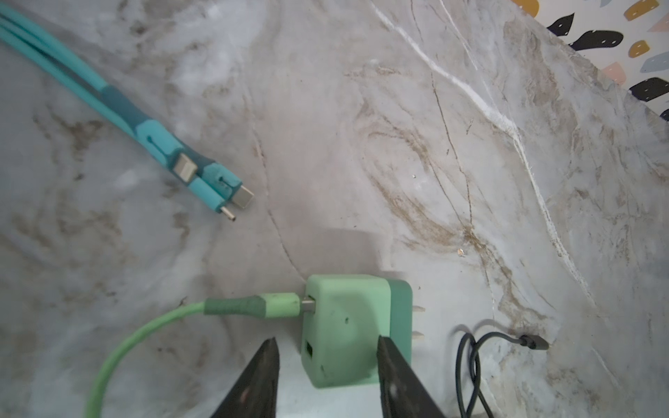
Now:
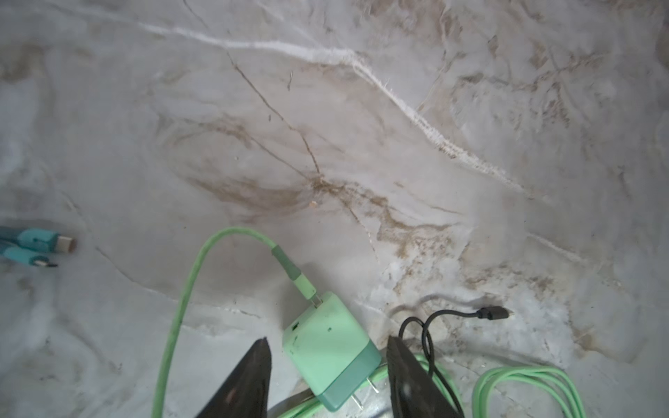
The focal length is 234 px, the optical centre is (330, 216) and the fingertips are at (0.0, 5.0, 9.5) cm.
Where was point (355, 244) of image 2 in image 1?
[482, 306]
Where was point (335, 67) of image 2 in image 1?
[502, 132]
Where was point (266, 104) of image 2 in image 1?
[447, 137]
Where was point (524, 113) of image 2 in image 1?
[606, 240]
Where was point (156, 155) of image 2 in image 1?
[350, 139]
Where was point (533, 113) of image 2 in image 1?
[611, 243]
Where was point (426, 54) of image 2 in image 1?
[559, 156]
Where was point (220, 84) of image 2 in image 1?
[419, 99]
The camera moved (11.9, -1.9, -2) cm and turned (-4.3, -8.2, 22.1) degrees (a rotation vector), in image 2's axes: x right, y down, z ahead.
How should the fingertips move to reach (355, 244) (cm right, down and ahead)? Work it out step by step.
Same point in image 1: (482, 306)
Lens distortion: small
Corrected for the turn = (482, 306) rotated by (4.3, 8.2, -22.1) degrees = (554, 220)
Parallax in x = 554 - 355 = 199 px
Pixels from centre = 554 - 330 = 224 px
Depth = (focal length · move right - pixels from centre · move ahead) / parallax = (234 · 11.9 - 224 · (-2)) / 199 = (2784.6 - (-448)) / 199 = 3232.6 / 199 = 16.2 cm
Right of the camera = (x - centre x) · depth / focal length = (355 - 330) · 16.2 / 234 = 1.7 cm
Down from the camera = (y - centre y) · depth / focal length = (244 - 216) · 16.2 / 234 = 1.9 cm
Offset = (right, down, depth) - fingertips = (1.7, 1.9, 16.2) - (0.0, 5.0, 9.5) = (1.7, -3.1, 6.7) cm
Would closing now pinch that exact spot? no
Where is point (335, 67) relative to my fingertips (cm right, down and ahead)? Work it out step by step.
Same point in image 1: (502, 132)
Lens distortion: small
Corrected for the turn = (502, 132) rotated by (4.3, 8.2, -22.1) degrees = (511, 24)
Parallax in x = 511 - 335 = 176 px
Pixels from centre = 511 - 330 = 181 px
Depth = (focal length · move right - pixels from centre · move ahead) / parallax = (234 · 11.9 - 181 · (-2)) / 176 = (2784.6 - (-362)) / 176 = 3146.6 / 176 = 17.9 cm
Right of the camera ≈ 0.4 cm
Down from the camera ≈ -10.8 cm
Offset = (right, down, depth) - fingertips = (0.4, -10.8, 17.9) - (0.0, 5.0, 9.5) = (0.4, -15.8, 8.4) cm
Would closing now pinch that exact spot? no
